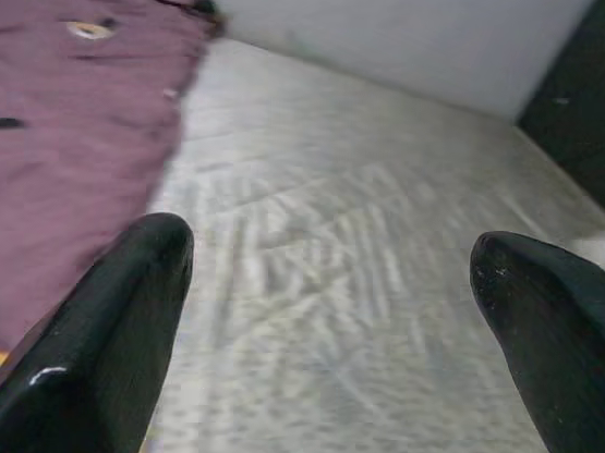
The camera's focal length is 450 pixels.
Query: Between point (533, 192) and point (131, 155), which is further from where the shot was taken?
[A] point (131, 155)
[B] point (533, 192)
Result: [B]
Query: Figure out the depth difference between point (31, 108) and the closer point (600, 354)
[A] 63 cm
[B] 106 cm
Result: [A]
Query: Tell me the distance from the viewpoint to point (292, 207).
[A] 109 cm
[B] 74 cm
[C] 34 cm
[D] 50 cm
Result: [B]
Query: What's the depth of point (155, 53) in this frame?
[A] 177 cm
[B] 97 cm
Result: [B]
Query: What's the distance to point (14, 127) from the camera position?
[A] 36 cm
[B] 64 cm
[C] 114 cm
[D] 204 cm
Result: [B]
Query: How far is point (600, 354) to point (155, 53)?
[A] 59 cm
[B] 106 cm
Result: [B]
